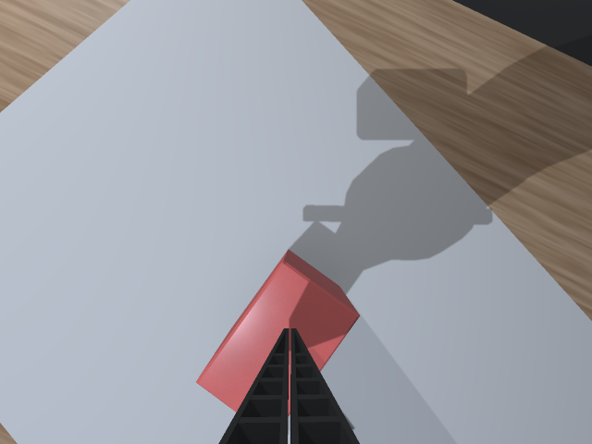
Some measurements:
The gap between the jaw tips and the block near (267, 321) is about 0.016 m.
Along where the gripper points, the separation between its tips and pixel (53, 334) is 0.076 m.
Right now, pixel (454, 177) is 0.178 m from the gripper tips.
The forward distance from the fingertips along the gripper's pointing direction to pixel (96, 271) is 0.075 m.
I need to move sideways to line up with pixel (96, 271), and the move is 0.157 m left.
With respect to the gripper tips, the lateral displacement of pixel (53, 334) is 0.192 m left.
